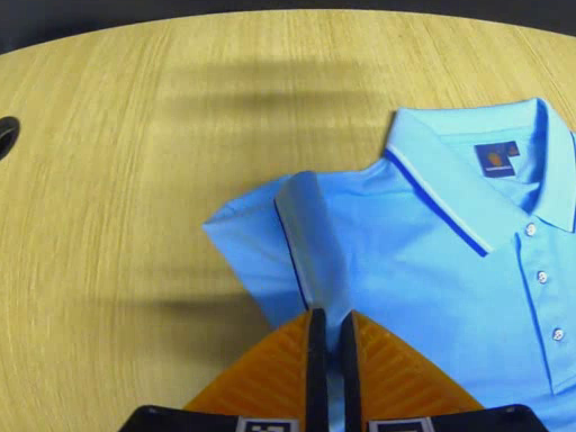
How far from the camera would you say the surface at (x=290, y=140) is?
242 millimetres.
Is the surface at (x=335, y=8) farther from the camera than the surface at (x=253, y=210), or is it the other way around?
The surface at (x=335, y=8).
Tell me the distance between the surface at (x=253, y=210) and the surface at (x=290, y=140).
64 millimetres.
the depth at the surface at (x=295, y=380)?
98 millimetres.
